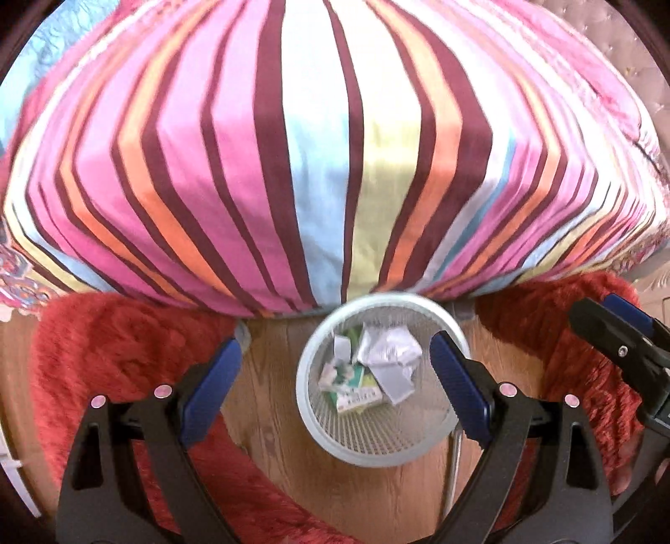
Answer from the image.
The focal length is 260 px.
What's the camera's distance to the thin metal rod at x=454, y=465?
Options: 201 millimetres | 703 millimetres | 463 millimetres | 305 millimetres
463 millimetres
What's the camera's distance to the green-and-white carton at x=359, y=397?
Options: 772 millimetres | 399 millimetres
399 millimetres
What's the camera's distance to the surface at x=314, y=457?
Options: 467 millimetres | 1692 millimetres | 3220 millimetres | 889 millimetres
467 millimetres
What's the camera's distance to the red shaggy rug at x=125, y=334?
Options: 130 millimetres | 59 millimetres | 193 millimetres | 88 millimetres
130 millimetres
What's the camera's distance to the surface at x=366, y=478?
Options: 458 millimetres | 692 millimetres | 201 millimetres | 304 millimetres
458 millimetres
